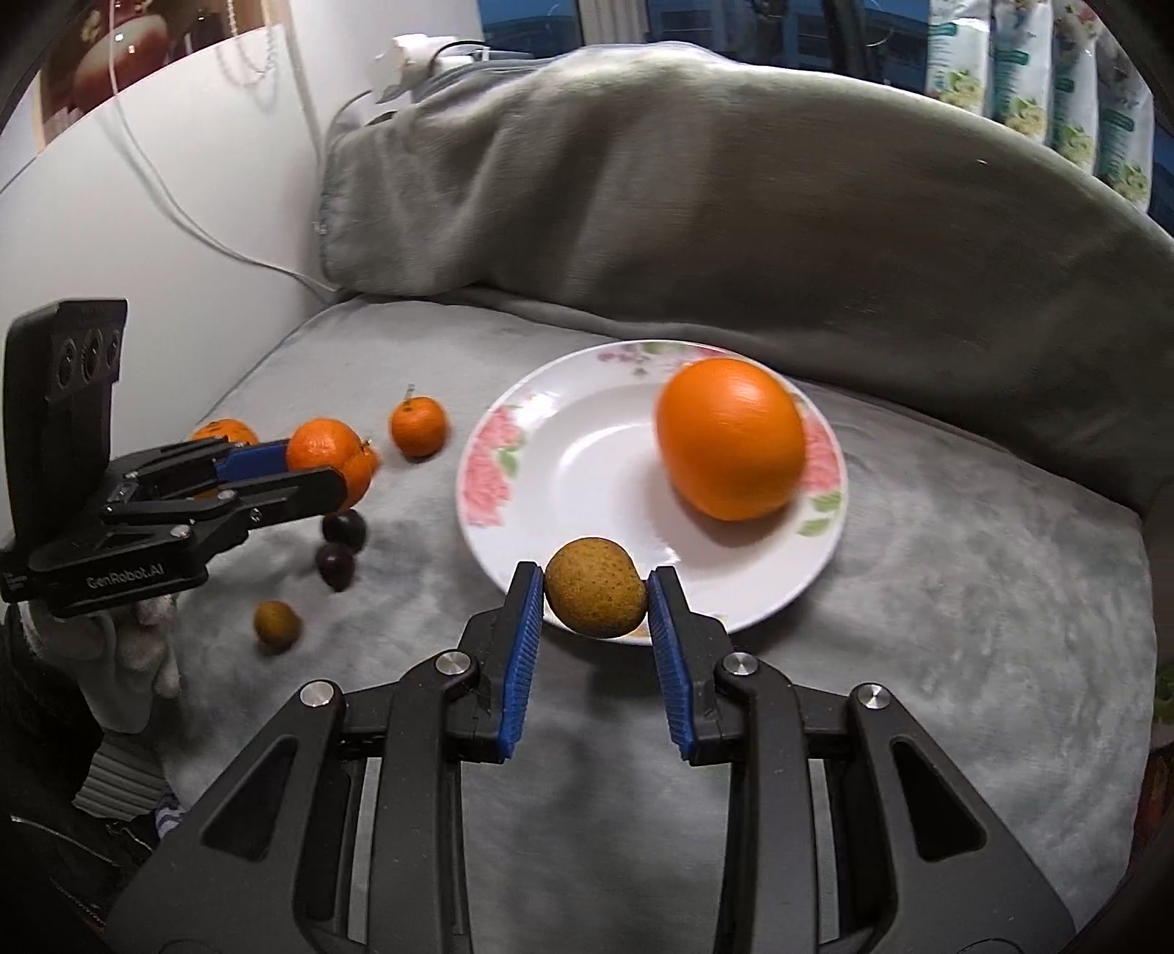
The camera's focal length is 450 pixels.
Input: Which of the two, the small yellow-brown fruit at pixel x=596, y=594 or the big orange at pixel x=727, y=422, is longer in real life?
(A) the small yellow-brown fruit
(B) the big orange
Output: (B)
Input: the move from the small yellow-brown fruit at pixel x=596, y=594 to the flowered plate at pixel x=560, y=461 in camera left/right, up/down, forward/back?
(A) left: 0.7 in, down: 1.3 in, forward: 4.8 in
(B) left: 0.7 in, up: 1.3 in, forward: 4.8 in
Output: (B)
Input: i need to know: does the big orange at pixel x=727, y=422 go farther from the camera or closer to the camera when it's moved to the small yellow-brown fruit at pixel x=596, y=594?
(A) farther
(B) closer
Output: (B)
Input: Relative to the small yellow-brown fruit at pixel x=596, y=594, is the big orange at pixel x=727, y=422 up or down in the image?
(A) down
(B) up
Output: (B)
